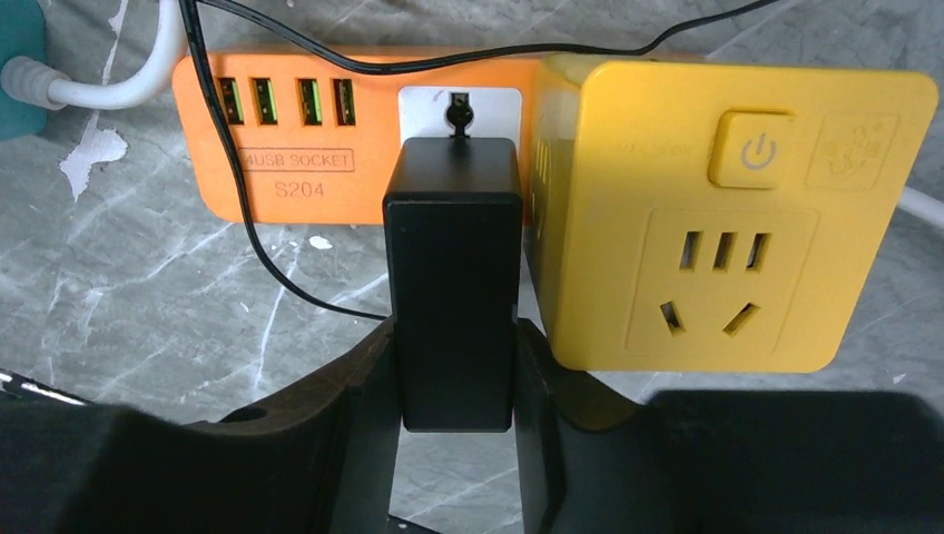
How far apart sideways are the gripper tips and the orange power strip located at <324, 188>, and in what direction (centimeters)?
4.1cm left, approximately.
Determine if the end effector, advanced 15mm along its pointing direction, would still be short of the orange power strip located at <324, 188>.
Yes
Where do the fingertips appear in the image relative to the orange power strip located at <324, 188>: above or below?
In the image, the fingertips are below the orange power strip located at <324, 188>.
